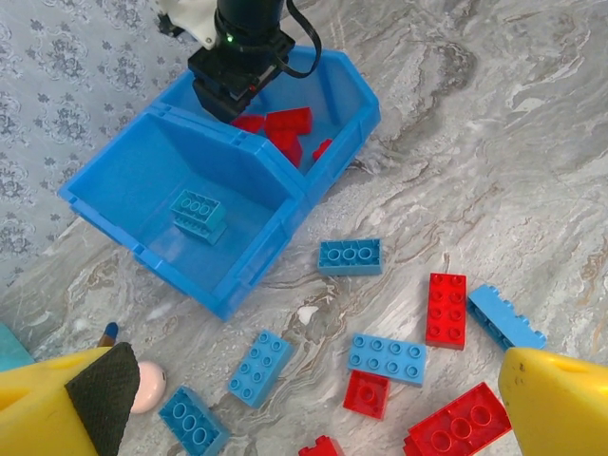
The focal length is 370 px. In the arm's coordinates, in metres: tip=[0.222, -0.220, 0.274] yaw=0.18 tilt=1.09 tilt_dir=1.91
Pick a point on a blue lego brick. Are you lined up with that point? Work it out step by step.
Blue lego brick: at (509, 330)
Going straight down, the gripper lands at: (405, 455)
Error right in the picture: about 0.095 m
Error up in the picture: about 0.081 m
Picture right, in the arm's axes = (cos(yaw), sin(yaw)) = (cos(0.18), sin(0.18)) = (0.984, 0.179)
Picture up, in the arm's axes = (-sin(yaw), cos(yaw)) = (-0.179, 0.984)
Move = error right * picture right + error up * picture up = 0.095 * (0.984, 0.179) + 0.081 * (-0.179, 0.984) = (0.079, 0.097) m
Target = tip + move = (0.222, -0.220) + (0.079, 0.097) = (0.301, -0.123) m
Distance to move = sqrt(0.079^2 + 0.097^2) = 0.125 m
Lined up (within 0.02 m)? 0.125 >= 0.02, so no
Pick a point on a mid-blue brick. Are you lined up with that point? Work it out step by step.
Mid-blue brick: at (357, 256)
Going straight down, the gripper lands at: (405, 455)
Error right in the picture: about -0.023 m
Error up in the picture: about 0.174 m
Picture right, in the arm's axes = (cos(yaw), sin(yaw)) = (cos(0.18), sin(0.18)) = (0.984, 0.179)
Picture up, in the arm's axes = (-sin(yaw), cos(yaw)) = (-0.179, 0.984)
Move = error right * picture right + error up * picture up = -0.023 * (0.984, 0.179) + 0.174 * (-0.179, 0.984) = (-0.054, 0.167) m
Target = tip + move = (0.222, -0.220) + (-0.054, 0.167) = (0.168, -0.053) m
Distance to move = sqrt((-0.054)^2 + 0.167^2) = 0.176 m
Lined up (within 0.02 m)? 0.176 >= 0.02, so no
